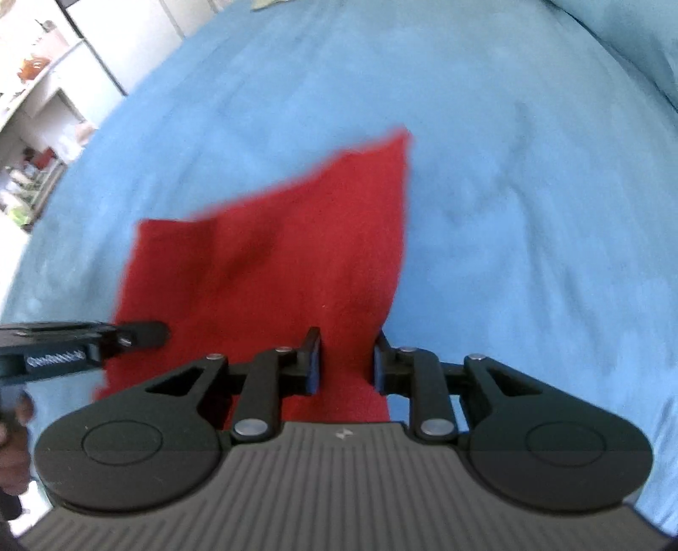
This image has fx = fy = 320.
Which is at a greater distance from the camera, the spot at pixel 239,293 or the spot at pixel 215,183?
spot at pixel 215,183
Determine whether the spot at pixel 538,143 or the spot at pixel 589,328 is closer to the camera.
spot at pixel 589,328
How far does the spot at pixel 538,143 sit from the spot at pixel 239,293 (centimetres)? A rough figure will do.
26
